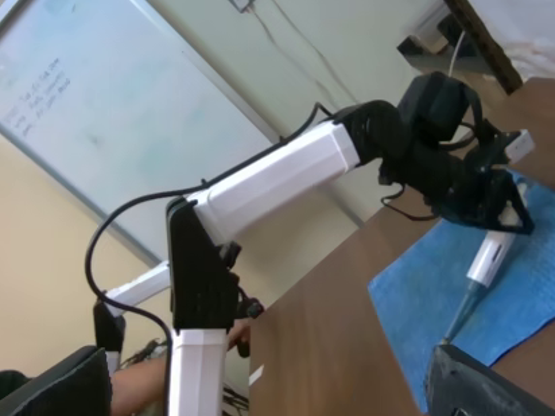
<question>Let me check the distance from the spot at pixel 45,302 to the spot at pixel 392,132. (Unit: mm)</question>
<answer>About 1699 mm</answer>
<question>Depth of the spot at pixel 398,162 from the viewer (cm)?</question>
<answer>About 51.1 cm</answer>
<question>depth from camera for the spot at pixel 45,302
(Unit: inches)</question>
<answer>About 68.4 in</answer>
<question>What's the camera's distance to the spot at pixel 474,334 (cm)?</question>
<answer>About 54.2 cm</answer>
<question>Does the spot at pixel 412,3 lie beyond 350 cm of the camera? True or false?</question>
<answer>False</answer>
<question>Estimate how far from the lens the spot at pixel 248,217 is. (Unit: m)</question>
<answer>About 0.469 m</answer>
